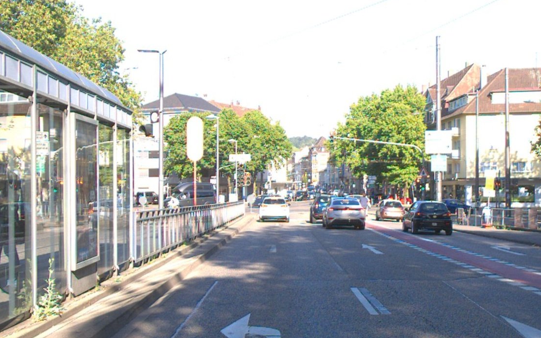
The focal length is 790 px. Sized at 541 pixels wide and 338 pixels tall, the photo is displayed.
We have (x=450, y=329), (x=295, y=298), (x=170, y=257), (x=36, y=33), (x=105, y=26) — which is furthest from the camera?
(x=105, y=26)

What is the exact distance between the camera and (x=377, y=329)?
9.24 m

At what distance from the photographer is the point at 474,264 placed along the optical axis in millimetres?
18617

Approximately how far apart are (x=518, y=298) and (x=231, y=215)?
28.6 m

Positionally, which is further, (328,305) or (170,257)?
(170,257)

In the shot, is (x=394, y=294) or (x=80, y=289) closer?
(x=80, y=289)

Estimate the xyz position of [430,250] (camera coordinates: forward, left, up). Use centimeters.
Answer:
(2342, -480, -234)

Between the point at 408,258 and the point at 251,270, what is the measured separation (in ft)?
18.4

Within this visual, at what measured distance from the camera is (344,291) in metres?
12.8

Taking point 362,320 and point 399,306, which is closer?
point 362,320

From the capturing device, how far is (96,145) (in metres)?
11.0

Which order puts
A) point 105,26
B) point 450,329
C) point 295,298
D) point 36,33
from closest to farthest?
1. point 450,329
2. point 295,298
3. point 36,33
4. point 105,26

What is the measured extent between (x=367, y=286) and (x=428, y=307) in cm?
274

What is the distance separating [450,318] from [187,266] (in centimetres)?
717

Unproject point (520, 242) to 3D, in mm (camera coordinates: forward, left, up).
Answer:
(28276, -9093, -2529)

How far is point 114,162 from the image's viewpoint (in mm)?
12397

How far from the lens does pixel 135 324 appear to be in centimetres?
943

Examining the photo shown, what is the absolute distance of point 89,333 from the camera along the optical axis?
7.97m

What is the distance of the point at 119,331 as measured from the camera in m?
8.82

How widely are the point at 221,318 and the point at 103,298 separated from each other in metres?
1.68

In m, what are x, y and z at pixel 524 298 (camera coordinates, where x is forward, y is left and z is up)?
(12.05, -3.94, -1.92)

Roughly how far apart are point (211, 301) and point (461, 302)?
12.2 feet

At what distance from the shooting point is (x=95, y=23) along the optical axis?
262ft
